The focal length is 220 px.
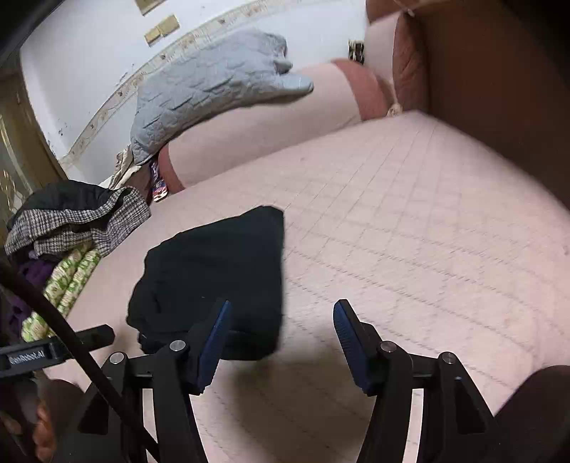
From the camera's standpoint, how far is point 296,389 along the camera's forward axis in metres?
0.138

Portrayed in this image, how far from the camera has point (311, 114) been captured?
20.64 inches

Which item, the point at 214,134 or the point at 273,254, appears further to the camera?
the point at 214,134

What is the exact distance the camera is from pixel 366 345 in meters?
0.076

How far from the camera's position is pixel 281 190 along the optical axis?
36.9 centimetres

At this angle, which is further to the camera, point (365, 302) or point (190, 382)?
point (365, 302)

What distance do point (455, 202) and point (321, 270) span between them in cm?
18.4

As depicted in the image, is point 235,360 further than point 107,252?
No

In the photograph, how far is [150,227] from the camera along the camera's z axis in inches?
20.88

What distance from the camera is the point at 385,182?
27.5 centimetres

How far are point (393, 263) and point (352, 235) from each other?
62 millimetres

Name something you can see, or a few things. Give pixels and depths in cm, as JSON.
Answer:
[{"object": "grey quilted blanket", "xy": [213, 85], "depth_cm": 48.0}]

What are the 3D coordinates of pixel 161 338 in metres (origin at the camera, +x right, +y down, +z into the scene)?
(-0.110, 0.085, 0.167)

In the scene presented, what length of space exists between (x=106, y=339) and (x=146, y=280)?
0.379ft

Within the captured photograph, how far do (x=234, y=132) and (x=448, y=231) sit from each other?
598mm

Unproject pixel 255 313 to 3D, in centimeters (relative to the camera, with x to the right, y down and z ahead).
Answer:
(-2.1, 5.4, 16.7)

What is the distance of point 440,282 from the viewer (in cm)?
14.4

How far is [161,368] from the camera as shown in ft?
0.196
